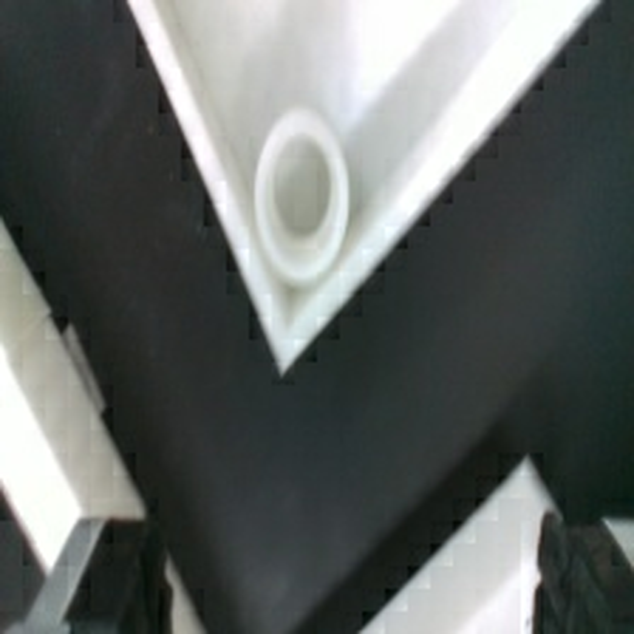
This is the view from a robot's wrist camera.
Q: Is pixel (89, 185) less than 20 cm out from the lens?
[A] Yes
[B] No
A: A
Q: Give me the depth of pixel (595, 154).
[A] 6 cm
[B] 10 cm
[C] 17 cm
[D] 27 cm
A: C
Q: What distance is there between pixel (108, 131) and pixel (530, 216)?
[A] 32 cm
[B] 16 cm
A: B
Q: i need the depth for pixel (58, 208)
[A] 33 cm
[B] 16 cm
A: B
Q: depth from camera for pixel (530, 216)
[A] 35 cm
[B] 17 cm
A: B
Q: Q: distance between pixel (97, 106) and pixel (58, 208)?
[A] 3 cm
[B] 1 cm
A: A
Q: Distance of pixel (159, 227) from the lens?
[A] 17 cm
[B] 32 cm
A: A
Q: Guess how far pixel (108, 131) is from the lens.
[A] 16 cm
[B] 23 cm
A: A
